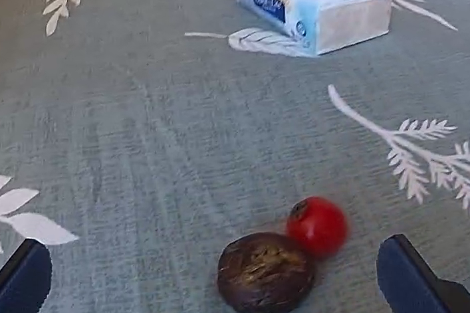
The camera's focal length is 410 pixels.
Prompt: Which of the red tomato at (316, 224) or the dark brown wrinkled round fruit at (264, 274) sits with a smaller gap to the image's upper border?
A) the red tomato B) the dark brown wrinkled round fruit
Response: A) the red tomato

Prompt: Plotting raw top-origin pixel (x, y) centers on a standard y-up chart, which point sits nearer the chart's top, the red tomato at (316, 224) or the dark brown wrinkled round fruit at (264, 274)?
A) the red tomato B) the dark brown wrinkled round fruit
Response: B) the dark brown wrinkled round fruit

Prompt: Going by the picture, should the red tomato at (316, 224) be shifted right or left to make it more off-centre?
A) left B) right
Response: B) right

